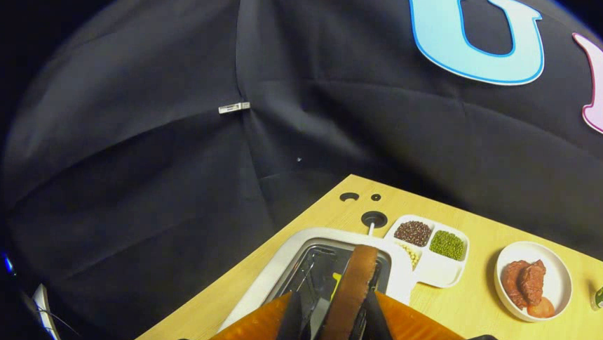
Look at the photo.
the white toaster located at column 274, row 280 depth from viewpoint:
16.1 centimetres
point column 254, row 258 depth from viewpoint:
38.6 centimetres
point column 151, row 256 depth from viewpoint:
53.4 centimetres
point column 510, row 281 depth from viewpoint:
21.0 centimetres
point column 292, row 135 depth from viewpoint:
69.7 centimetres
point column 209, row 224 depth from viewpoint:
66.6 centimetres
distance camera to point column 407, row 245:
33.0 centimetres
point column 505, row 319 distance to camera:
15.9 centimetres
